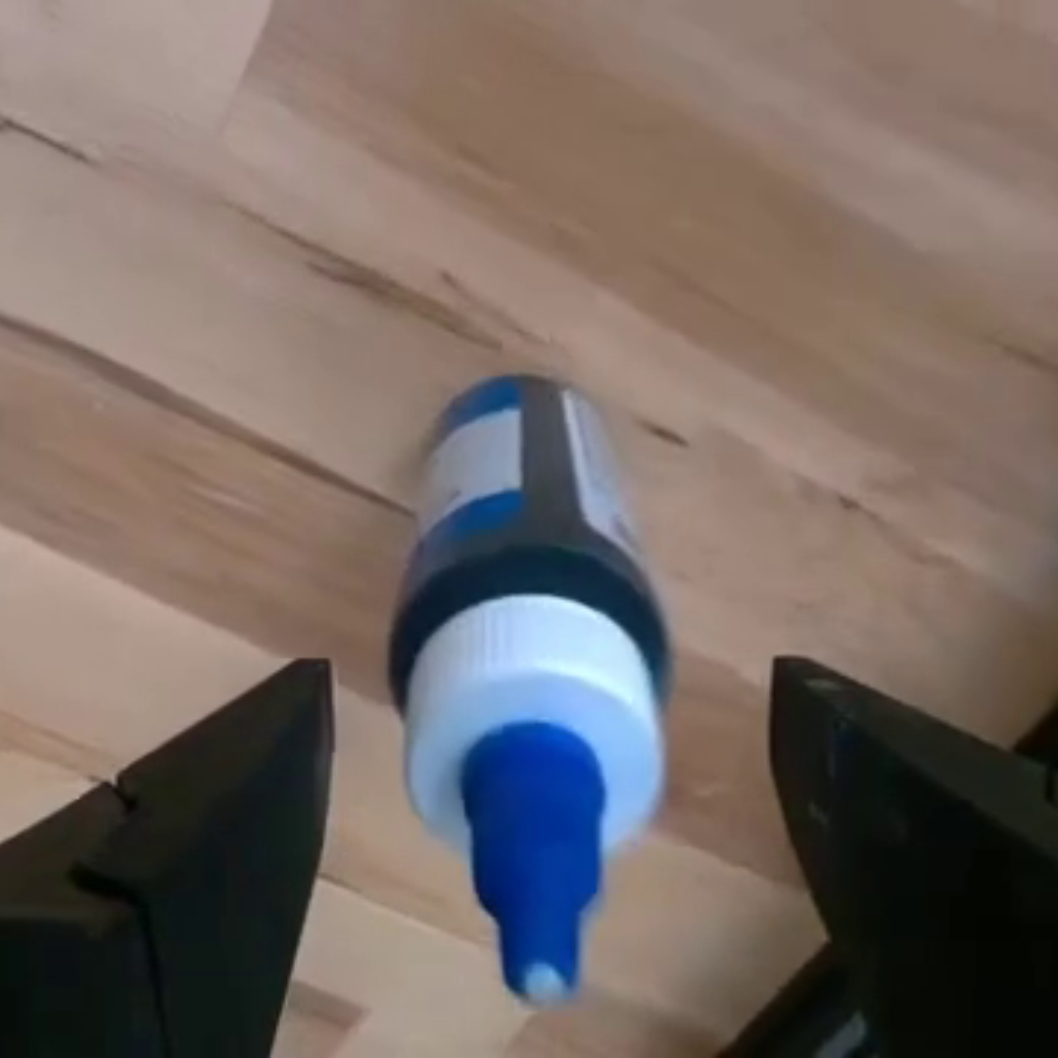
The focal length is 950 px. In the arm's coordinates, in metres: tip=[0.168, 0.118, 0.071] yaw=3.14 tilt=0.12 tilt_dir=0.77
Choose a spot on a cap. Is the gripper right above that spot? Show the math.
Cap: at (530, 768)
Where the gripper would land: (554, 693)
Gap right in the image ≈ -0.002 m
Gap up in the image ≈ 0.006 m, ignoring height (the point only appears below the landing spot because of the viewpoint)
Image right, in the arm's axes = (cos(yaw), sin(yaw)) = (cos(3.14), sin(3.14)) = (-1.000, 0.002)
Image up, in the arm's axes = (-sin(yaw), cos(yaw)) = (-0.002, -1.000)
Move = gap right * image right + gap up * image up = -0.002 * (-1.000, 0.002) + 0.006 * (-0.002, -1.000) = (0.002, -0.006) m
Target = tip + move = (0.168, 0.118) + (0.002, -0.006) = (0.170, 0.112) m
Distance to move = sqrt(0.002^2 + (-0.006)^2) = 0.006 m
Lined up (within 0.02 m)? 0.006 < 0.02, so yes
